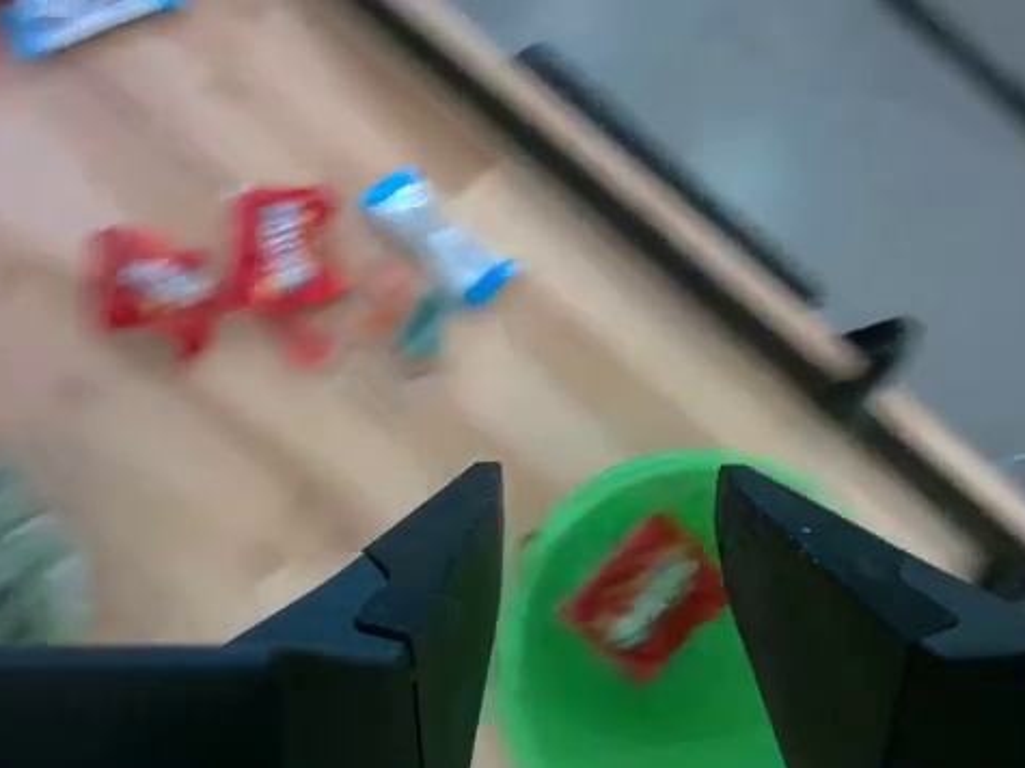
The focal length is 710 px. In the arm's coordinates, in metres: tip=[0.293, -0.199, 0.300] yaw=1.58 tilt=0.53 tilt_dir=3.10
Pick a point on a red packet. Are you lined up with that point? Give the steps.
Red packet: pixel (648, 596)
Going straight down, the gripper lands at: (577, 505)
Gap right in the image ≈ 0.046 m
Gap up in the image ≈ -0.050 m
Image right, in the arm's axes = (cos(yaw), sin(yaw)) = (cos(1.58), sin(1.58)) = (-0.009, 1.000)
Image up, in the arm's axes = (-sin(yaw), cos(yaw)) = (-1.000, -0.009)
Move = gap right × image right + gap up × image up = 0.046 × (-0.009, 1.000) + (-0.050) × (-1.000, -0.009) = (0.050, 0.046) m
Goal = tip + move = (0.293, -0.199) + (0.050, 0.046) = (0.343, -0.153) m
Length of the move = √(0.050² + 0.046²) = 0.068 m
Lined up (within 0.02 m)? 0.068 ≥ 0.02, so no
